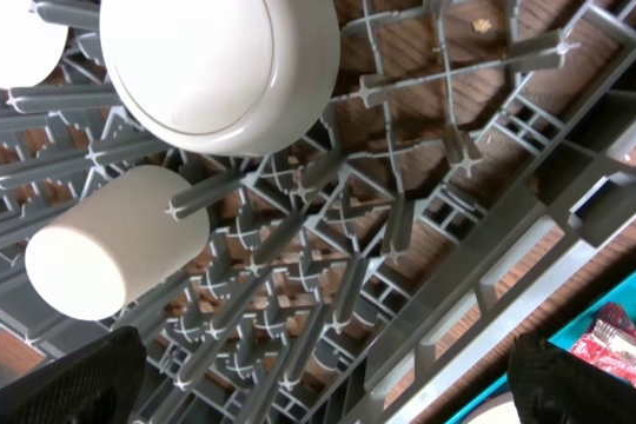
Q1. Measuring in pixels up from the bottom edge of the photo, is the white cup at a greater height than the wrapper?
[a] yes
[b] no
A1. a

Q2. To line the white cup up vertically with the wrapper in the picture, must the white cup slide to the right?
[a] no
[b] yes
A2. b

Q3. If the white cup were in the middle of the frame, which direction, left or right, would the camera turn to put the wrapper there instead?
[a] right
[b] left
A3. a

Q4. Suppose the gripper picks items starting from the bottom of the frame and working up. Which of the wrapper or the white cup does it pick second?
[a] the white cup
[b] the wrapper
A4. a

